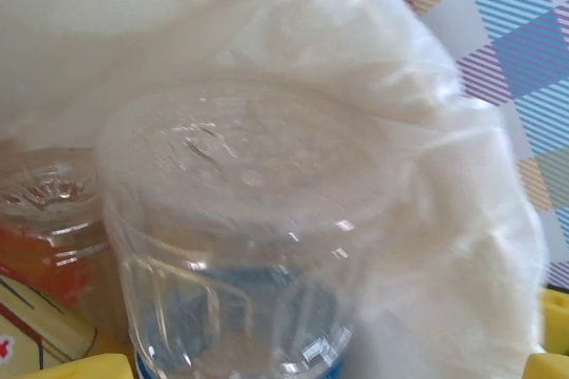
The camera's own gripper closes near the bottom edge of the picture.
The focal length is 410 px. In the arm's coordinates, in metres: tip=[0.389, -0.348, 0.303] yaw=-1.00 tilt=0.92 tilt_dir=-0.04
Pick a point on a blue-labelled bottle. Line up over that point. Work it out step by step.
Blue-labelled bottle: pixel (230, 352)
Where the gripper would land: (280, 369)
Offset right in the picture ≈ -0.013 m
Offset up in the picture ≈ 0.004 m
Picture right, in the arm's axes = (cos(yaw), sin(yaw)) = (cos(-1.00), sin(-1.00)) = (0.540, -0.841)
Picture up, in the arm's axes = (-sin(yaw), cos(yaw)) = (0.841, 0.540)
Move = offset right · picture right + offset up · picture up = -0.013 · (0.540, -0.841) + 0.004 · (0.841, 0.540) = (-0.004, 0.013) m
Target = tip + move = (0.389, -0.348) + (-0.004, 0.013) = (0.385, -0.335) m
Length of the move = √((-0.004)² + 0.013²) = 0.014 m
Already lined up (within 0.02 m)? 0.014 < 0.02, so yes
